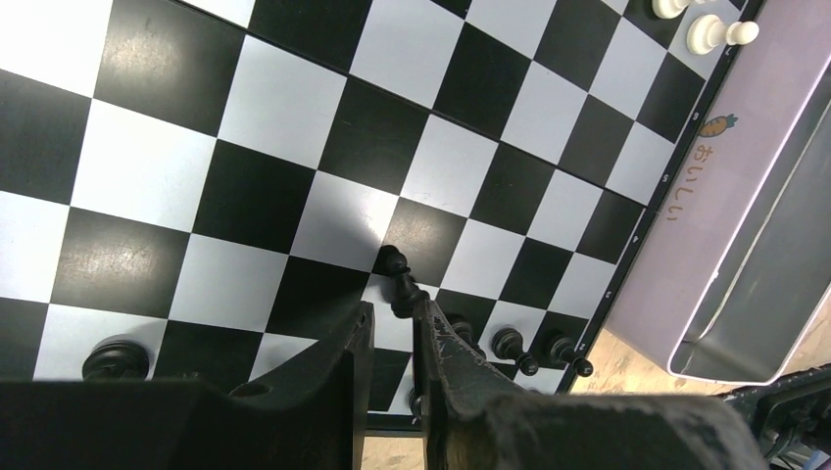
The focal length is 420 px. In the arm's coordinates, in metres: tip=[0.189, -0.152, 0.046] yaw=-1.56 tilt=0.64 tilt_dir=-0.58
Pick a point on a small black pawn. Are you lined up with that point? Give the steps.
Small black pawn: at (506, 343)
Spot straight below the gripper: (384, 290)
Error right in the picture: about 0.058 m
Error up in the picture: about -0.037 m
Picture right, in the arm's axes = (cos(yaw), sin(yaw)) = (cos(-1.56), sin(-1.56)) = (0.011, -1.000)
Picture up, in the arm's axes = (-sin(yaw), cos(yaw)) = (1.000, 0.011)
Move = error right * picture right + error up * picture up = 0.058 * (0.011, -1.000) + (-0.037) * (1.000, 0.011) = (-0.036, -0.058) m
New position = tip + move = (0.189, -0.152) + (-0.036, -0.058) = (0.153, -0.210) m
Length of the move = sqrt((-0.036)^2 + (-0.058)^2) = 0.068 m
Lined up (within 0.02 m)? 0.068 >= 0.02, so no
